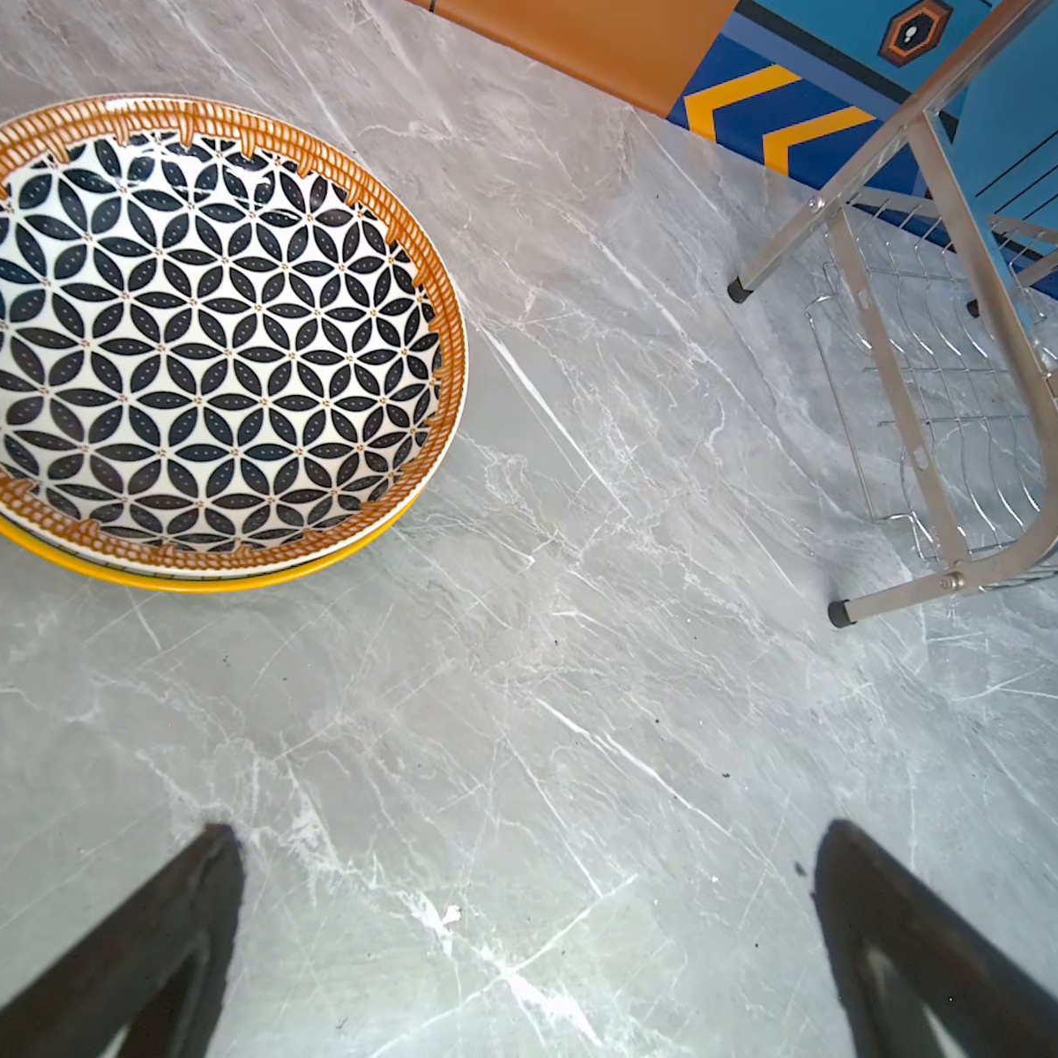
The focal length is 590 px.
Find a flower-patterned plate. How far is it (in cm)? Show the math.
Location: (175, 336)
Edges: (175, 97), (175, 589)
Apparent size = 589 - 97 = 492 px
True size ≈ 20.6 cm
Depth = focal length × true size / apparent size = 590 × 20.6 / 492 = 24.7 cm
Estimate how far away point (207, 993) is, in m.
0.083
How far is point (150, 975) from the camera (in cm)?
7.0
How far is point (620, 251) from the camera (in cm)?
40.9
